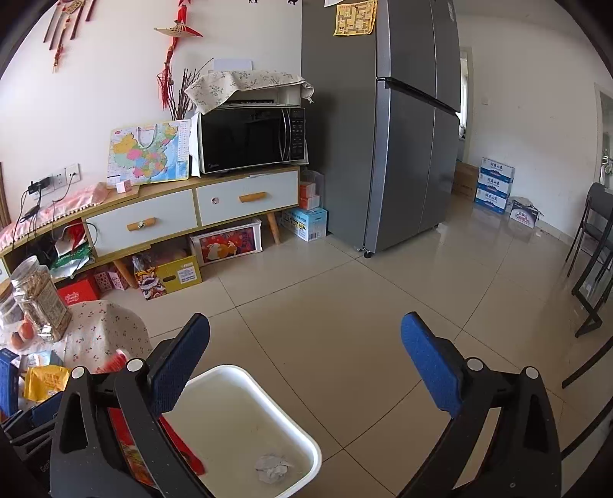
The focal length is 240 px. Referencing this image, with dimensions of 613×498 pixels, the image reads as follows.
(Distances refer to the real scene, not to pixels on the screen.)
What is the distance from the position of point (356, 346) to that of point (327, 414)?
24.3 centimetres

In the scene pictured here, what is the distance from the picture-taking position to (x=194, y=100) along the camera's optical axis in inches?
24.07

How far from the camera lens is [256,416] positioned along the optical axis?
0.378 meters

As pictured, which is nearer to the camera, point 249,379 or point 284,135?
point 249,379

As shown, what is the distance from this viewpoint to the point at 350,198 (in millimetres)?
1064

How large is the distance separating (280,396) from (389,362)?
327 mm

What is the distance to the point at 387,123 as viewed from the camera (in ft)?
2.540

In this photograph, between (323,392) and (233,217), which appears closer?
(323,392)

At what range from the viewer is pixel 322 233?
1.270m

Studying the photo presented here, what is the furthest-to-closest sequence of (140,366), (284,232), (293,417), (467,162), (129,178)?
(467,162) → (284,232) → (129,178) → (293,417) → (140,366)

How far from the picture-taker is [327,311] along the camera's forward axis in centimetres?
79.8

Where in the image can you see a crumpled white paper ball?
(272,467)

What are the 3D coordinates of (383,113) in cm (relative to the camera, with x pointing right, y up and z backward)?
(29.7, 52.6, -76.9)

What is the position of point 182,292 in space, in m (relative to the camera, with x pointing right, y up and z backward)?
(-0.497, -0.168, -0.846)

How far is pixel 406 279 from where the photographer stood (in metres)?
0.956

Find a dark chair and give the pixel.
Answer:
[600,203]

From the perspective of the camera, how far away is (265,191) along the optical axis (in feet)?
3.278

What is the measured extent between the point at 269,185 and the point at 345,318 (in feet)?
2.066

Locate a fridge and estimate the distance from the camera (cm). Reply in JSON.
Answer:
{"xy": [402, 126], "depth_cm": 81.9}

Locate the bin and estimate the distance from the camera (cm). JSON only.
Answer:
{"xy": [299, 429], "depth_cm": 23.7}

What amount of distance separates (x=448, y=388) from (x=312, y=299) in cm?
80.4
